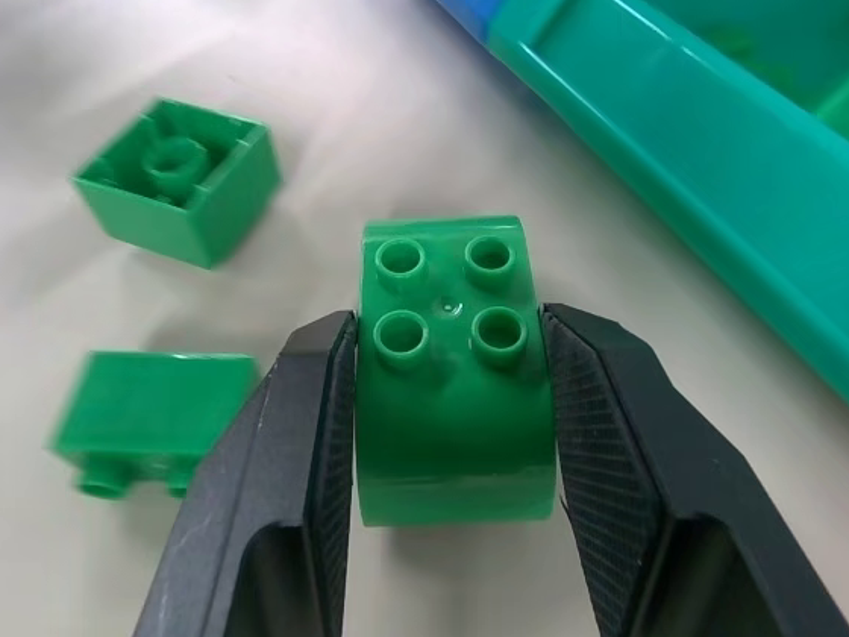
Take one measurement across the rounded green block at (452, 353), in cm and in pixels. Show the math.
Physical size ≈ 5.3 cm
Edges: (447, 218), (459, 523)
Size in pixels = √((459 − 447)² + (523 − 218)²) = 305 px
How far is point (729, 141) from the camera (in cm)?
10.3
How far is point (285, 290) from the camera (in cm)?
13.8
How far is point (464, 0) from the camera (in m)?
0.147
